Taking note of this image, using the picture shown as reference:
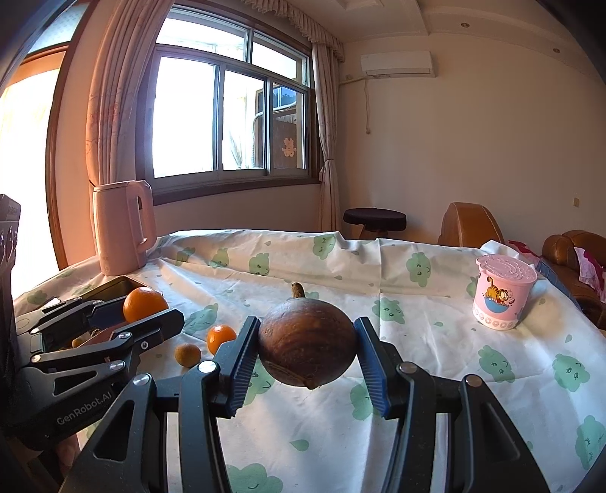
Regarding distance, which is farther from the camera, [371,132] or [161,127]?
[371,132]

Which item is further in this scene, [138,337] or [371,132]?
[371,132]

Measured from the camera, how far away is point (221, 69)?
117.2cm

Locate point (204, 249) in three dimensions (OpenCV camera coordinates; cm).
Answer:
(-21.9, -2.5, 47.3)

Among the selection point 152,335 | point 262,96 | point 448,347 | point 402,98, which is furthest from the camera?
point 402,98

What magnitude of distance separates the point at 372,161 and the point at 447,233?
127.3cm

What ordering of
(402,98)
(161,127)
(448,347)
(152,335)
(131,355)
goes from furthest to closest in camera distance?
(402,98), (161,127), (448,347), (152,335), (131,355)

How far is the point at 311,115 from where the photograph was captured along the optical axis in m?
2.082

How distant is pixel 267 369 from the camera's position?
0.098 meters

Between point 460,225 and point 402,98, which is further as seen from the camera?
point 402,98

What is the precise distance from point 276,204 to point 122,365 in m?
1.916

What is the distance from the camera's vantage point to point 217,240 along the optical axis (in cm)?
47.7

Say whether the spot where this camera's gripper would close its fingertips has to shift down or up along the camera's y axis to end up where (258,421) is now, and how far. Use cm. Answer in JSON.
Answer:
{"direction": "down", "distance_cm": 9.4}

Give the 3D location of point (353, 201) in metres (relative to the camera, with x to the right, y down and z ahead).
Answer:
(0.553, -0.682, 2.559)

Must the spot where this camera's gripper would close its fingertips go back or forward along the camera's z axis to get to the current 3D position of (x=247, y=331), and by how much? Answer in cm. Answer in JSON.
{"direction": "back", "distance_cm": 2.7}

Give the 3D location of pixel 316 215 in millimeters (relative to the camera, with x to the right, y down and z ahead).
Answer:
(115, -479, 2406)

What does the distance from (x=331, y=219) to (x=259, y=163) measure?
950 mm

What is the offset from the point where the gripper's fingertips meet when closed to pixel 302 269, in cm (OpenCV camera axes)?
(-0.6, -2.3, 27.6)

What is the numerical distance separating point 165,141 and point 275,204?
1.043 m

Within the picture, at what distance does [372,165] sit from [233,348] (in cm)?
257.1

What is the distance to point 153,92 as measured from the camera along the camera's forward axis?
84.9 centimetres

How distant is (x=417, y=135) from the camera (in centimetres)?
191.4

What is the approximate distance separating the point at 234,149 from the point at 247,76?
68.4 cm

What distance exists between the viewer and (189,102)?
3.721ft

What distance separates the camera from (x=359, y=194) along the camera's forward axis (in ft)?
8.199

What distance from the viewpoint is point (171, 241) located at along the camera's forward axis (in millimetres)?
501

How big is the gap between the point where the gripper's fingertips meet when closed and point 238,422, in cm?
11.3
